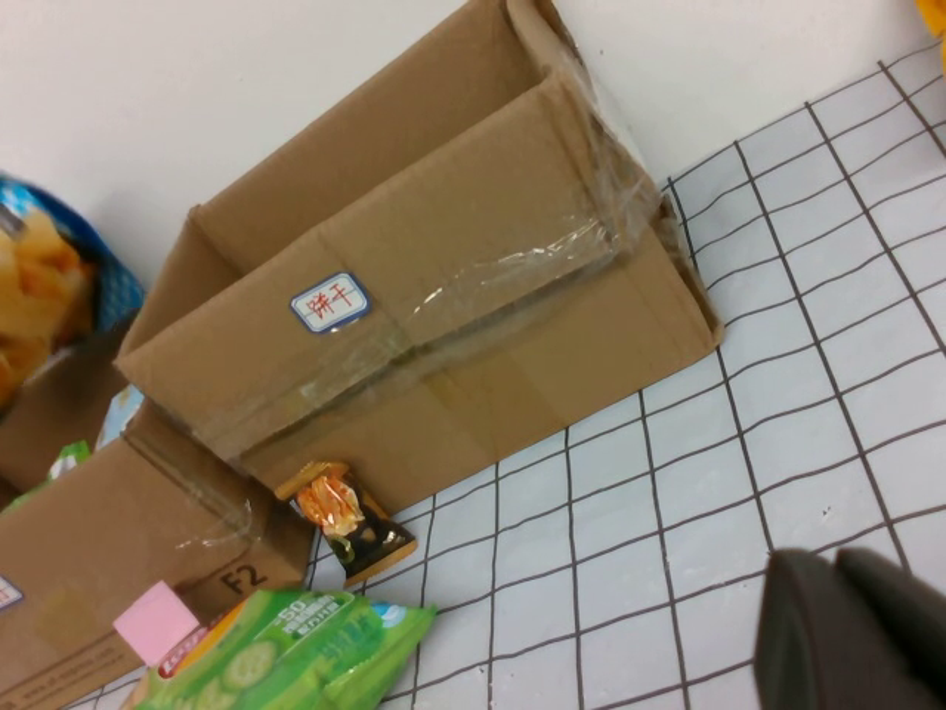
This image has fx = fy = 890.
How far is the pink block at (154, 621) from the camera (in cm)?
52.8
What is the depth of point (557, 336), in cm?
47.6
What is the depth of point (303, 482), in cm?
53.5
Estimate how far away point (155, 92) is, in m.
0.602
